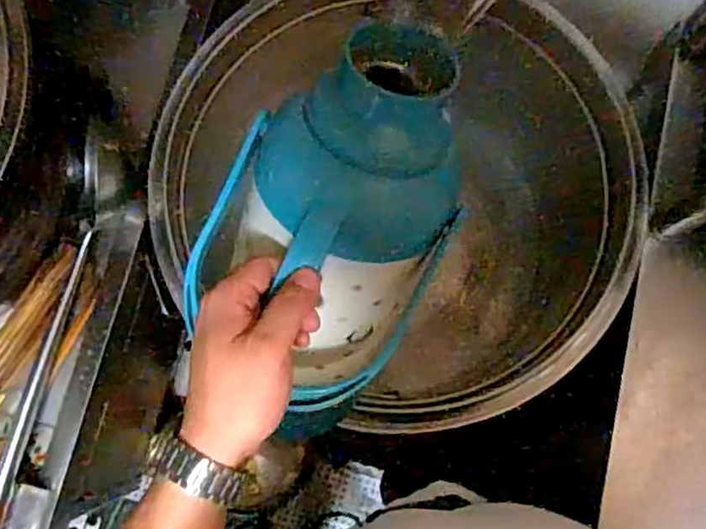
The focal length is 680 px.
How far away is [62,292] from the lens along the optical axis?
2.597ft

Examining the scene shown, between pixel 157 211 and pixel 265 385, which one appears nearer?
pixel 265 385

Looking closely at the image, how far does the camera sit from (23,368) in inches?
31.16

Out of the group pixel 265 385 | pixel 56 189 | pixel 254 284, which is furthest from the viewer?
pixel 56 189

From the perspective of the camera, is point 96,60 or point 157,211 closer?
point 157,211

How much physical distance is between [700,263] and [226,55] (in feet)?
1.977

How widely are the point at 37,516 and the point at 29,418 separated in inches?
4.37

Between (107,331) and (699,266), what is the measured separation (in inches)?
27.85

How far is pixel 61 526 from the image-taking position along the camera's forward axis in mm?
769

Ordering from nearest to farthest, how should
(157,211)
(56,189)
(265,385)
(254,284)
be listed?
(265,385) → (254,284) → (157,211) → (56,189)

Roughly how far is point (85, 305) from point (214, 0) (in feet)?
1.482

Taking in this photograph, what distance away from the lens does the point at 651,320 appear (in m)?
0.812

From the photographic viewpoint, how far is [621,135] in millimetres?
761

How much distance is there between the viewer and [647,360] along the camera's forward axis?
81.0cm

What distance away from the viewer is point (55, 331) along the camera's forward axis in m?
0.780

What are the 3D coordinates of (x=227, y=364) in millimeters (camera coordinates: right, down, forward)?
(-73, 58, 385)

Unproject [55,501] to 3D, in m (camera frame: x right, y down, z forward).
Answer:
(-0.346, 0.275, 0.765)

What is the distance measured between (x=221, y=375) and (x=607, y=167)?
553mm

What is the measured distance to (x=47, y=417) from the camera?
0.774 m

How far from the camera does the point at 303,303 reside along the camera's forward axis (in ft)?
1.360

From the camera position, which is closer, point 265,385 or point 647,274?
point 265,385

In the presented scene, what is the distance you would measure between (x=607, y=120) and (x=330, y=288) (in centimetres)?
42.4

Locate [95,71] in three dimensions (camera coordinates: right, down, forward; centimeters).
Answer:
(-34.3, -25.7, 87.6)
